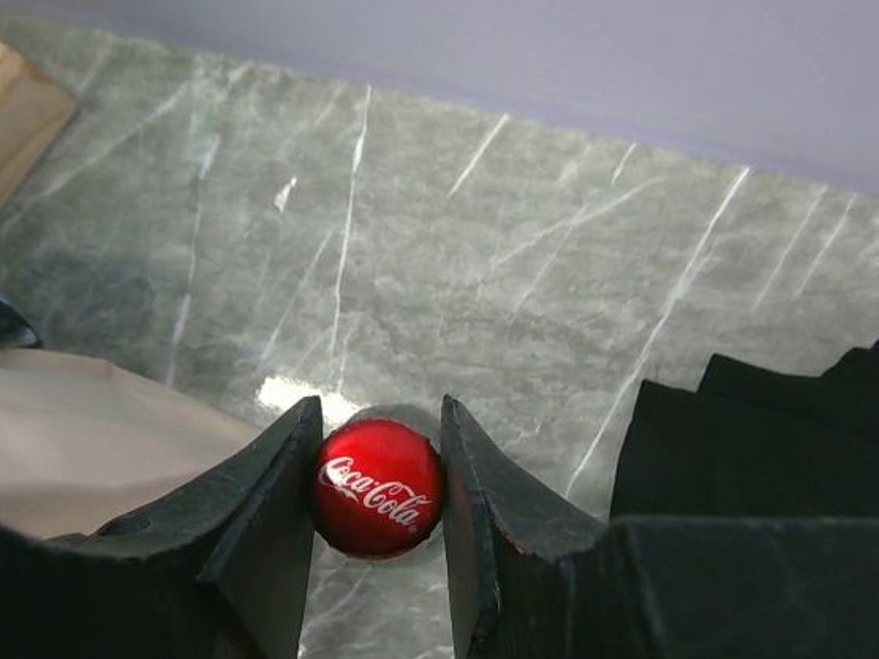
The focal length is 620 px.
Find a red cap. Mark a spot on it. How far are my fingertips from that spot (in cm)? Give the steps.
Where the fingertips would meet: pixel (380, 413), depth ~ 14.9 cm
Red cap: pixel (378, 490), depth ~ 11.7 cm
Forward = object depth - fingertip depth = 11.7 - 14.9 = -3.2 cm
Right of the fingertips ~ 0.1 cm
Down from the fingertips ~ 1.1 cm
Distance = sqrt(forward**2 + right**2 + down**2) = sqrt((-3.2)**2 + 0.1**2 + 1.1**2) = 3.4 cm
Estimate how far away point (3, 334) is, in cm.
29.1
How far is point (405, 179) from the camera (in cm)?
39.5
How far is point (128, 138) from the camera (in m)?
0.42
